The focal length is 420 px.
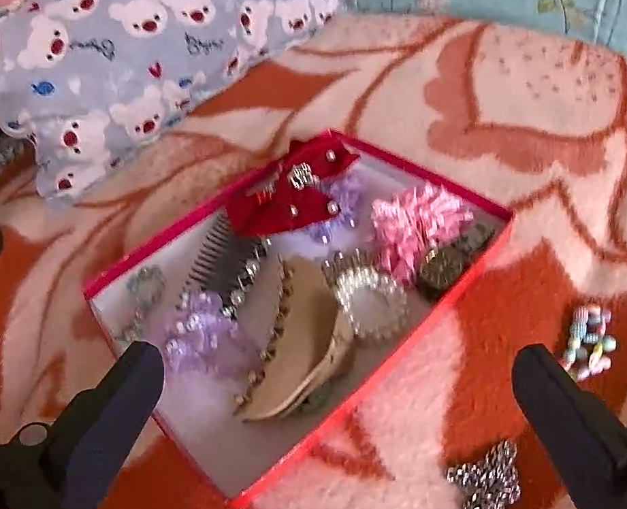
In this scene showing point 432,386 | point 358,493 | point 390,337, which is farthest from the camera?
point 390,337

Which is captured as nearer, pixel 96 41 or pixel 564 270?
pixel 564 270

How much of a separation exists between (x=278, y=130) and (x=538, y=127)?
0.292 meters

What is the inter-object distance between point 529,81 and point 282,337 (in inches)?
16.01

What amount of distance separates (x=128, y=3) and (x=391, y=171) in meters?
0.383

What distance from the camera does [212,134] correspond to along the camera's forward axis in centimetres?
48.8

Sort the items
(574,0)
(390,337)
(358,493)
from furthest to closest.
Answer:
(574,0)
(390,337)
(358,493)

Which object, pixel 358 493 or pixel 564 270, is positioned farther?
pixel 564 270

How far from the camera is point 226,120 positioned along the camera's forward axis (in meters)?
0.505

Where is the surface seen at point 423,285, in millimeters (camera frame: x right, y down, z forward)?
(75, 22, 281)

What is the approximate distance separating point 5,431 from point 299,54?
597 mm

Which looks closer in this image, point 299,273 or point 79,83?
point 299,273

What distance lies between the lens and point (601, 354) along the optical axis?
0.787 feet

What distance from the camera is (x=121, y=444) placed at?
0.083m

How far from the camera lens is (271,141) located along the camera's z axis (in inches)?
18.06

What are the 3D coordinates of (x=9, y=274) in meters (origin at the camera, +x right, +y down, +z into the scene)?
(-0.337, 0.029, 0.377)

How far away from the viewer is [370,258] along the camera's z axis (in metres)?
0.315

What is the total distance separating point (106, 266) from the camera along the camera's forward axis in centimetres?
35.4

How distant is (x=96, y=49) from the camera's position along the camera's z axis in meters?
0.404

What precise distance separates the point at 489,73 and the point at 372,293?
1.085 feet

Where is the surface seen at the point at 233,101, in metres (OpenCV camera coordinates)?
(-0.111, -0.207, 0.538)

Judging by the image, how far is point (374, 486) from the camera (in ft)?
0.687

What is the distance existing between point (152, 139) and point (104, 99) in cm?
9.2
